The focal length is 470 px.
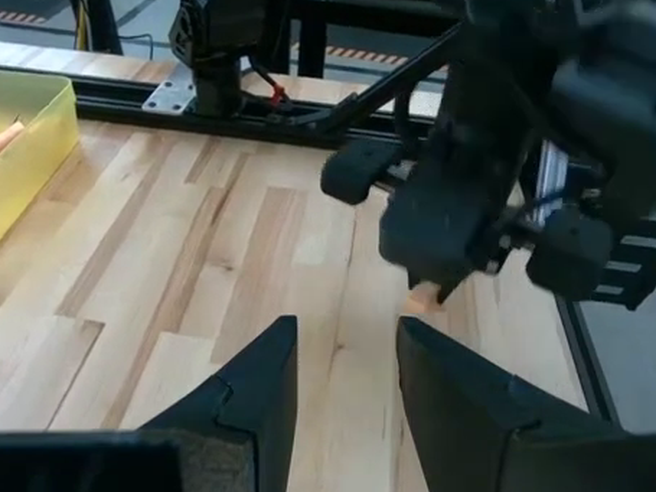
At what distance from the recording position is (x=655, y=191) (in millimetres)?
205

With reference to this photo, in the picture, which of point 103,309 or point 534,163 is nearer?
point 103,309

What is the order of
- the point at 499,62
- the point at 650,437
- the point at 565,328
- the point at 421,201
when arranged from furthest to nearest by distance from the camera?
the point at 565,328, the point at 421,201, the point at 499,62, the point at 650,437

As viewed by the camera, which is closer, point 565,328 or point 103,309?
point 103,309

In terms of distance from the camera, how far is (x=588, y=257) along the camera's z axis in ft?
0.883

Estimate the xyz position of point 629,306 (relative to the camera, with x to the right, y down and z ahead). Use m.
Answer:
(0.408, 0.082, 0.646)

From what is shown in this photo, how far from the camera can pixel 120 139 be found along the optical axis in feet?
1.739

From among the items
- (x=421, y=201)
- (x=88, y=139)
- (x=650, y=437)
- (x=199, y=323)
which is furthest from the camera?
(x=88, y=139)

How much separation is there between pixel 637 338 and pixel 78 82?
163.1 cm

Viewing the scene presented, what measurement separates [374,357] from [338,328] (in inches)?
1.44

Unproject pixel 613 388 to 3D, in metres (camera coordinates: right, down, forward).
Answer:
(0.210, 0.105, 0.349)

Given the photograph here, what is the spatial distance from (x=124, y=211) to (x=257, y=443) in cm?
43.4

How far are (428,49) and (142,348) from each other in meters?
0.381

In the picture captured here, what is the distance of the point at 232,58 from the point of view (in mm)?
512

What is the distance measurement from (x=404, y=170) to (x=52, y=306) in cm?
29.0

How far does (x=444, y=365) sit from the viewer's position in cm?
7.9

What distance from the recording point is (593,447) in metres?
0.046

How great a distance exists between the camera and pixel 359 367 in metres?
0.346

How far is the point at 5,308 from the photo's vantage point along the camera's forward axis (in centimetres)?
35.2

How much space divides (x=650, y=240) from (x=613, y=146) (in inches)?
17.86

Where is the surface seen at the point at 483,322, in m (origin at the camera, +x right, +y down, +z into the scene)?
(0.127, 0.063, 0.387)

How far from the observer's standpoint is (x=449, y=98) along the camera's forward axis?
26.3cm

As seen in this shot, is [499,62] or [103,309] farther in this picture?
[103,309]
